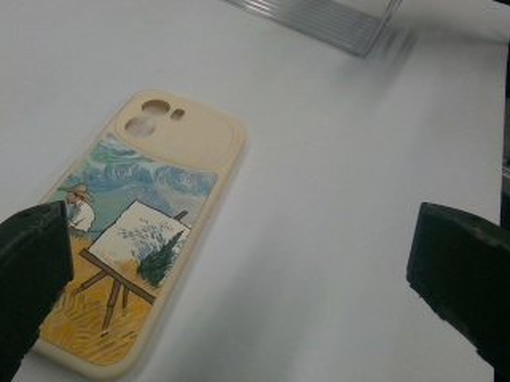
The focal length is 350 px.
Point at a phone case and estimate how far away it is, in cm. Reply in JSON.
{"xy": [139, 188], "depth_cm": 20.0}
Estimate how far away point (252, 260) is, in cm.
19.0
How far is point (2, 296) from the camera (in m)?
0.061
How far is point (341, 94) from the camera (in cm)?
29.0
